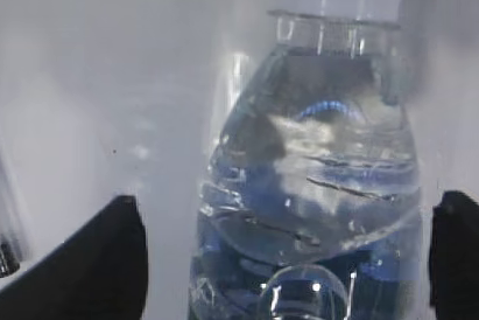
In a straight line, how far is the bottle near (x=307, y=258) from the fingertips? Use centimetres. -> approx. 1.4cm
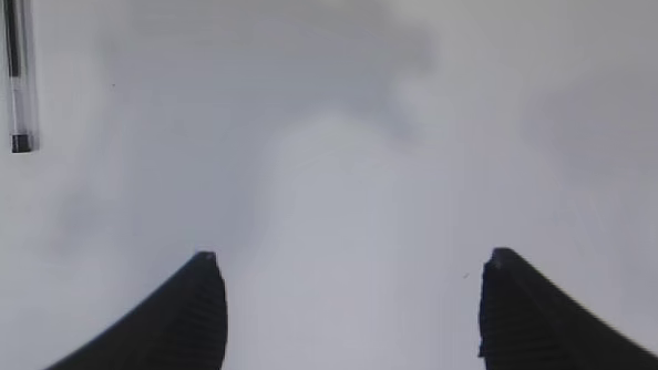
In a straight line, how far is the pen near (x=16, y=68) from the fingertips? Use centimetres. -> approx. 23.0cm
